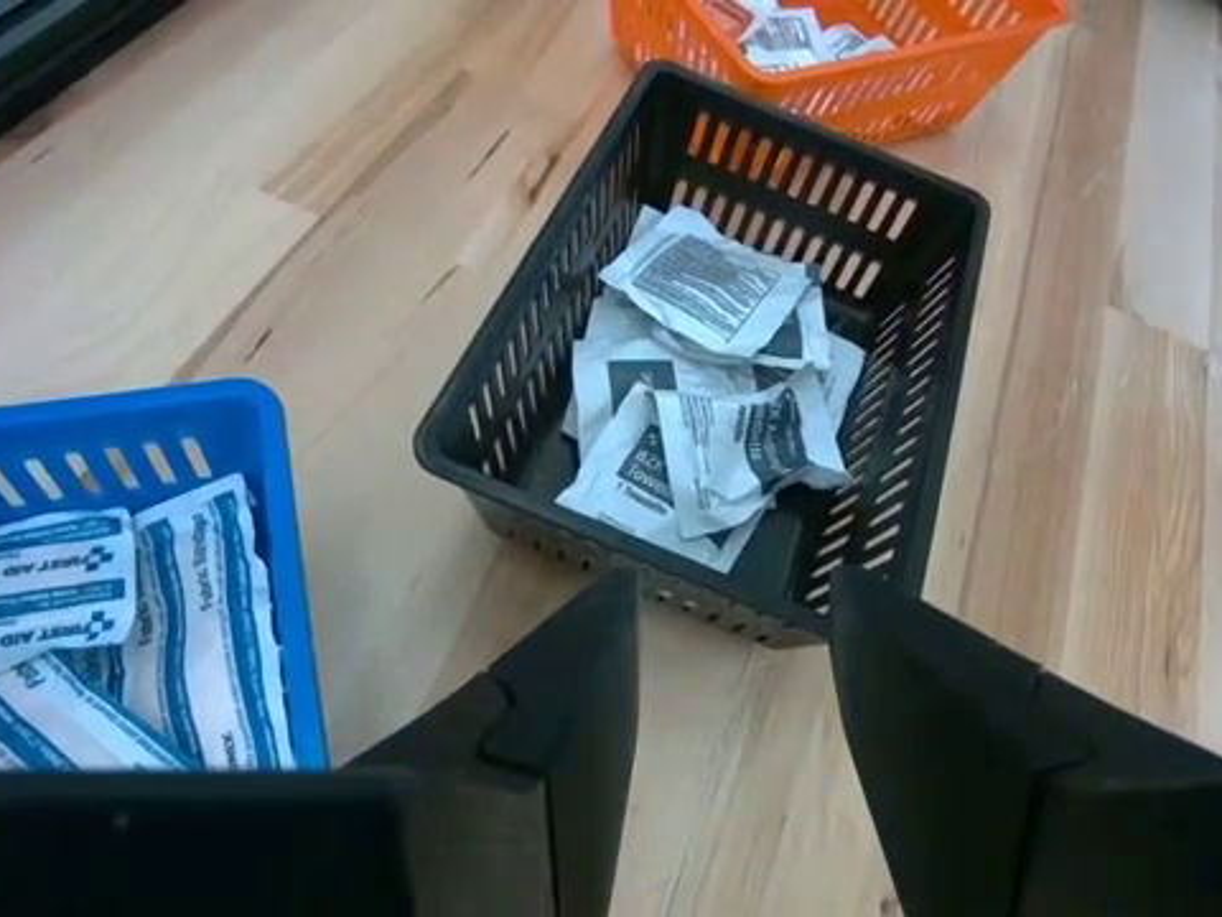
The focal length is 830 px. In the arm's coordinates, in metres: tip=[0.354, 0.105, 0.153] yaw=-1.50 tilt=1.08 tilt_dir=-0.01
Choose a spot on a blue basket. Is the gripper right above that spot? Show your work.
Blue basket: pixel (77, 599)
Going straight down, the gripper lands at: (638, 868)
Error right in the image ≈ -0.124 m
Error up in the image ≈ 0.034 m
Image right, in the arm's axes = (cos(yaw), sin(yaw)) = (cos(-1.50), sin(-1.50)) = (0.071, -0.997)
Image up, in the arm's axes = (-sin(yaw), cos(yaw)) = (0.997, 0.071)
Move = error right × image right + error up × image up = -0.124 × (0.071, -0.997) + 0.034 × (0.997, 0.071) = (0.025, 0.126) m
New position = tip + move = (0.354, 0.105) + (0.025, 0.126) = (0.379, 0.231) m
Length of the move = √(0.025² + 0.126²) = 0.128 m
Lined up (within 0.02 m)? 0.128 ≥ 0.02, so no
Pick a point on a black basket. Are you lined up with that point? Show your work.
Black basket: pixel (698, 383)
Going straight down, the gripper lands at: (638, 868)
Error right in the image ≈ 0.011 m
Error up in the image ≈ 0.127 m
Image right, in the arm's axes = (cos(yaw), sin(yaw)) = (cos(-1.50), sin(-1.50)) = (0.071, -0.997)
Image up, in the arm's axes = (-sin(yaw), cos(yaw)) = (0.997, 0.071)
Move = error right × image right + error up × image up = 0.011 × (0.071, -0.997) + 0.127 × (0.997, 0.071) = (0.127, -0.002) m
New position = tip + move = (0.354, 0.105) + (0.127, -0.002) = (0.481, 0.103) m
Length of the move = √(0.127² + (-0.002)²) = 0.127 m
Lined up (within 0.02 m)? 0.127 ≥ 0.02, so no
